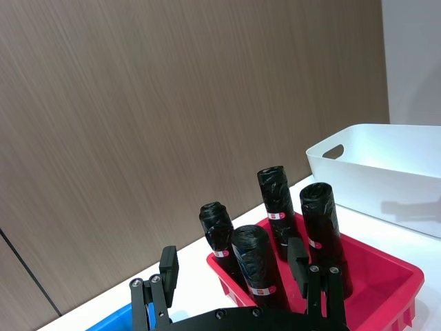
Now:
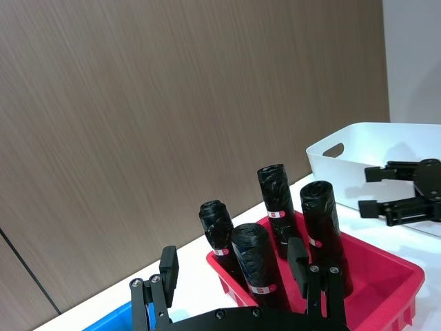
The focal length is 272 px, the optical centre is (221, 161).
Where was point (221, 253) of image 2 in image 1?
[221, 255]
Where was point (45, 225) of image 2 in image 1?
[46, 226]
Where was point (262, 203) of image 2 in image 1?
[262, 204]
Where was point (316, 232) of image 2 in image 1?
[316, 234]
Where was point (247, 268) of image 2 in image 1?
[247, 270]
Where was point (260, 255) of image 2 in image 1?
[260, 257]
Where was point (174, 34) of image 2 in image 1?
[175, 36]
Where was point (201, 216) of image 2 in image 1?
[201, 218]
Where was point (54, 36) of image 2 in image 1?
[55, 38]
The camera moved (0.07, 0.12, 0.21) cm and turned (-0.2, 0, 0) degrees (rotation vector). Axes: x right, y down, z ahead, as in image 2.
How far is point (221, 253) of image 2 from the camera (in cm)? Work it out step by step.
Same point in image 1: (221, 255)
Lens distortion: small
Without the rotation = (221, 255) rotated by (0.2, 0, 0) degrees = (221, 254)
Shift in y = 254 - 253 = 1 px, too small to triangulate
Depth: about 39.9 cm
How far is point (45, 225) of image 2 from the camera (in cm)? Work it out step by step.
Same point in image 1: (46, 226)
Lens distortion: small
Without the rotation = (46, 226) rotated by (0.2, 0, 0) degrees = (46, 225)
Shift in x = 46 - 45 = 1 px, too small to triangulate
Depth: about 47.9 cm
